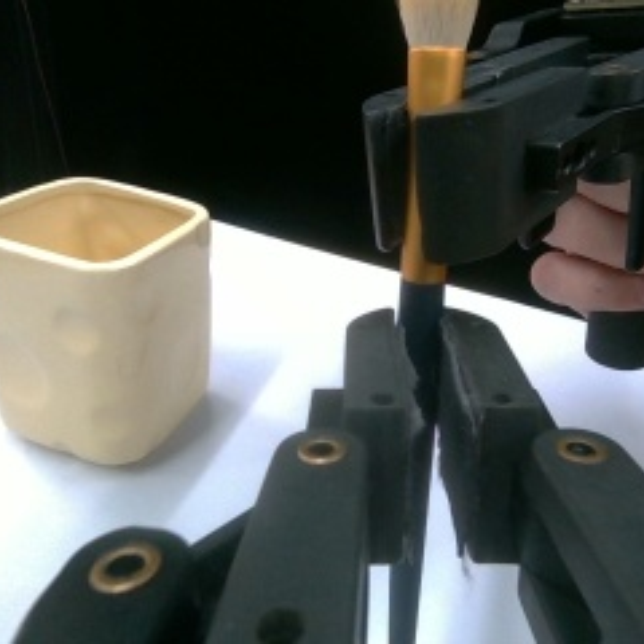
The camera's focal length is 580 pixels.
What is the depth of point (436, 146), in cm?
9.0
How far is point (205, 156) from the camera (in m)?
1.04
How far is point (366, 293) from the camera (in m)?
0.46
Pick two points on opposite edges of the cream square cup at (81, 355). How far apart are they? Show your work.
Real span ≈ 13.4 cm
Edges: (81, 178), (81, 457)
Span in the image = 457 − 178 = 279 px
